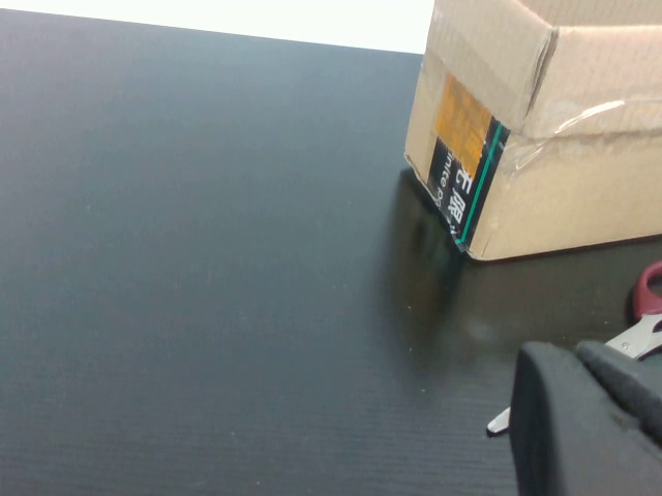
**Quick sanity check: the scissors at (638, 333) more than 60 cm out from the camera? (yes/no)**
No

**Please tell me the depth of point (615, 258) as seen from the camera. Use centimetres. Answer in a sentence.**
Point (615, 258) is at a depth of 36.6 cm.

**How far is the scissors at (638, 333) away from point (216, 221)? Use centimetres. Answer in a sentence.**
Going straight from the scissors at (638, 333) to point (216, 221) covers 22.6 cm.

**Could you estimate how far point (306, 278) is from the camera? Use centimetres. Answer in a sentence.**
The distance from the camera to point (306, 278) is 32.3 cm.

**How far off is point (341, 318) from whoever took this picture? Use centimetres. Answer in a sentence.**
Point (341, 318) lies at roughly 30.4 cm from the camera.

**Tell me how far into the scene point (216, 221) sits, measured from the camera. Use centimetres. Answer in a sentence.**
In camera coordinates, point (216, 221) has a depth of 35.0 cm.

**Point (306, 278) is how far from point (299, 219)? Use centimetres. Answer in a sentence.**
The distance from point (299, 219) to point (306, 278) is 5.0 cm.

